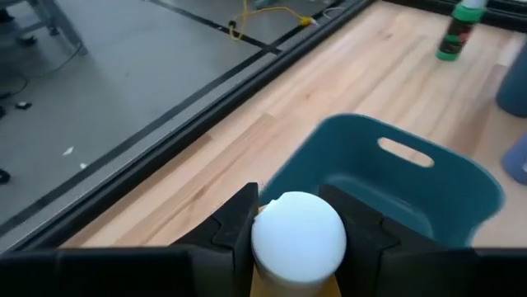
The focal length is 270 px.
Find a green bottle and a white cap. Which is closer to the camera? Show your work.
Green bottle: at (465, 21), depth ≈ 37.0 cm
White cap: at (299, 232), depth ≈ 7.3 cm
Comparison: 7.3 < 37.0
Closer: white cap
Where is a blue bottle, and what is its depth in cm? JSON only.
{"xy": [511, 97], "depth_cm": 32.6}
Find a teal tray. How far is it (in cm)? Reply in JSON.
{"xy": [441, 197], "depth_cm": 22.3}
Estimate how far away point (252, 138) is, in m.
0.342
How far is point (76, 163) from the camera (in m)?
1.439
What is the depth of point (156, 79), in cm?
188.0
